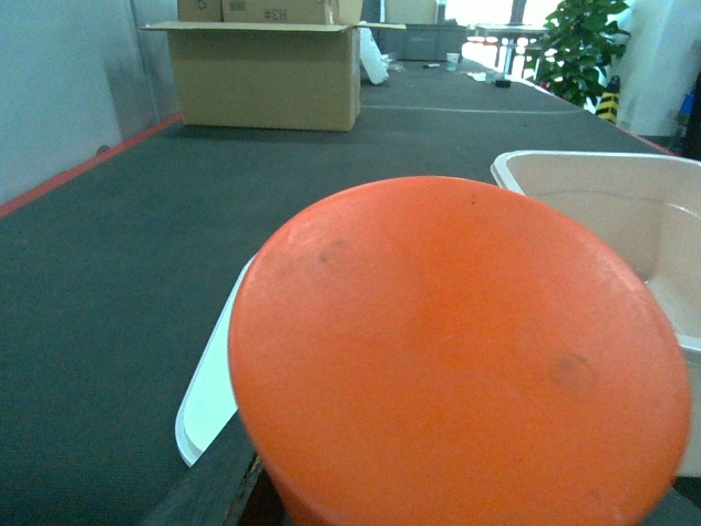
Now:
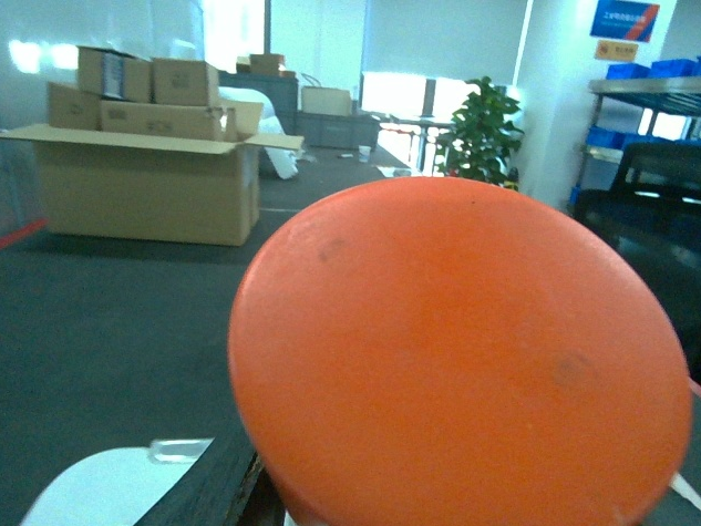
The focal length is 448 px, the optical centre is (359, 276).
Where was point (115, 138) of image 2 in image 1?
[240, 25]
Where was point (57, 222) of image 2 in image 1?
[189, 113]
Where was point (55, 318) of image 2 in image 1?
[209, 177]
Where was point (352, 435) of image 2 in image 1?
moved
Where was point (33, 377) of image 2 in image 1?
[206, 210]
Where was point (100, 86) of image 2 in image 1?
out of view
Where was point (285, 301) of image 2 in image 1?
moved
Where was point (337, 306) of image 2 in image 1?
moved
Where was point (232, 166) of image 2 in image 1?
[342, 49]
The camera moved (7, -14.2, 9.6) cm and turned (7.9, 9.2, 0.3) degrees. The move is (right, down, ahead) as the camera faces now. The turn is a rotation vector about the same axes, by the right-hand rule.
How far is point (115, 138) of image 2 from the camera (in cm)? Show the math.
In image 1: (240, 25)
Lens distortion: small
Corrected for the turn = (240, 25) rotated by (-7.9, -9.2, -0.3) degrees = (168, 90)
Parallax in x = 168 - 115 = 53 px
Pixels from centre = 168 - 359 = -191 px
Depth = (focal length × move right - pixels from centre × move ahead) / parallax = (448 × 7 - (-191) × 9.6) / 53 = (3136 - (-1833.6)) / 53 = 4969.6 / 53 = 93.8 cm
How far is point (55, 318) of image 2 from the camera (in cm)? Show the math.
In image 1: (209, 177)
Lens distortion: small
Corrected for the turn = (209, 177) rotated by (-7.9, -9.2, -0.3) degrees = (128, 237)
Parallax in y = 237 - 318 = -81 px
Pixels from centre = 237 - 276 = -39 px
Depth = (focal length × move down - pixels from centre × move ahead) / parallax = (448 × (-14.2) - (-39) × 9.6) / (-81) = (-6361.6 - (-374.4)) / (-81) = -5987.2 / (-81) = 73.9 cm
